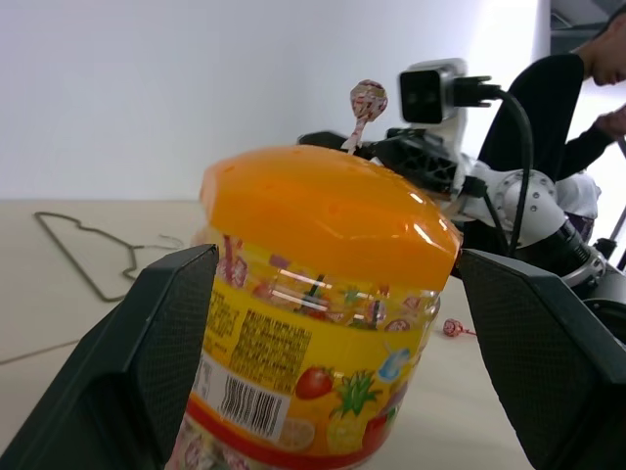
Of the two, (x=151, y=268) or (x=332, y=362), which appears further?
(x=332, y=362)

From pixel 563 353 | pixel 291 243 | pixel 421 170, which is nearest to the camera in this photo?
pixel 563 353

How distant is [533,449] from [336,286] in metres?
0.084

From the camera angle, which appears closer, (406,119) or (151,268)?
(151,268)

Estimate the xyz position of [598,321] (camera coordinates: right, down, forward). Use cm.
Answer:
(4.8, 1.4, 6.4)

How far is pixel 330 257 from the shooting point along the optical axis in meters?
0.141

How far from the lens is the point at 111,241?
50.1cm

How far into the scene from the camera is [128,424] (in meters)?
0.060

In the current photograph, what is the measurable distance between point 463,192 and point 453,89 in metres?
0.082

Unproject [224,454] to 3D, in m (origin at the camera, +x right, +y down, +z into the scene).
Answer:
(-0.040, 0.098, 0.171)

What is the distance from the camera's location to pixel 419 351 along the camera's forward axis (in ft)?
0.571

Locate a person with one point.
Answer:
[548, 109]

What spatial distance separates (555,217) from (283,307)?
29.1cm

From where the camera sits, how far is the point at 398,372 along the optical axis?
0.167 meters

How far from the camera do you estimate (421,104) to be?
0.294 metres

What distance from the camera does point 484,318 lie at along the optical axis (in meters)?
0.090

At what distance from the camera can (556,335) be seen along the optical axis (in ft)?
0.214

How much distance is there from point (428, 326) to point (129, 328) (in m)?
0.137
